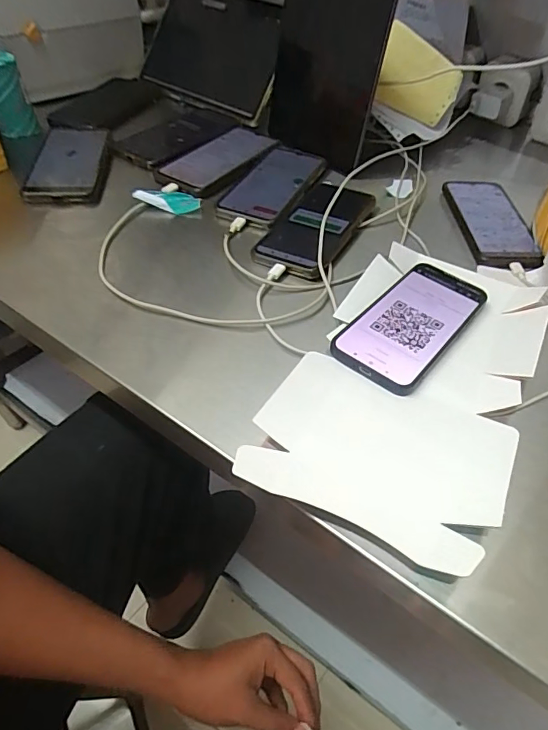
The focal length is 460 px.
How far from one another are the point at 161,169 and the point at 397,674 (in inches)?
33.90

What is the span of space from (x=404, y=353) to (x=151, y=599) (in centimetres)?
57.9

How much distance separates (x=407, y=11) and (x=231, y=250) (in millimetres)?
608

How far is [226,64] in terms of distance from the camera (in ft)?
2.945

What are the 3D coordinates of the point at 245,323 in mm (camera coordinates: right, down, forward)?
(-22, -36, 423)

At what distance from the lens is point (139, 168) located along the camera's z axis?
636mm

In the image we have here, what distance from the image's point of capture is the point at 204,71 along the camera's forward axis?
3.100ft

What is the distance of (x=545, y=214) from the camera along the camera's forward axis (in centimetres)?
48.6

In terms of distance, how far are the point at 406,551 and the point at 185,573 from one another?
60.8 centimetres

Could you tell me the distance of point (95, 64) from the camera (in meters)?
0.744

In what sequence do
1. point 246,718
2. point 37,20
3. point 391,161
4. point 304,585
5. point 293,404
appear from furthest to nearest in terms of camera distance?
point 304,585 → point 37,20 → point 391,161 → point 246,718 → point 293,404

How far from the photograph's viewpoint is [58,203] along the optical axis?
572mm

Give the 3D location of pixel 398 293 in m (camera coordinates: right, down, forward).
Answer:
(0.120, -0.066, 0.429)

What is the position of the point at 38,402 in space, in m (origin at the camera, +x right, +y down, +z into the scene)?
(-0.566, 0.100, 1.221)

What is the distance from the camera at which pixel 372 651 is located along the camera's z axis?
76.6cm

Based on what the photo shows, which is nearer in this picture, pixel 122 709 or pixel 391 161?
pixel 391 161

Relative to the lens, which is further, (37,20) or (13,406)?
(13,406)

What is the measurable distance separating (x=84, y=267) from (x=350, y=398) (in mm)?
302

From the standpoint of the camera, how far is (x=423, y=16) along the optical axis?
739 millimetres

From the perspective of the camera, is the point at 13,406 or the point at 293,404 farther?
the point at 13,406

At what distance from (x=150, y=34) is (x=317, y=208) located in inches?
27.95

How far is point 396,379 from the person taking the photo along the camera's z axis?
0.356 m

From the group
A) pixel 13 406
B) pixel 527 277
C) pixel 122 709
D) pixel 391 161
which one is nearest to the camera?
pixel 527 277
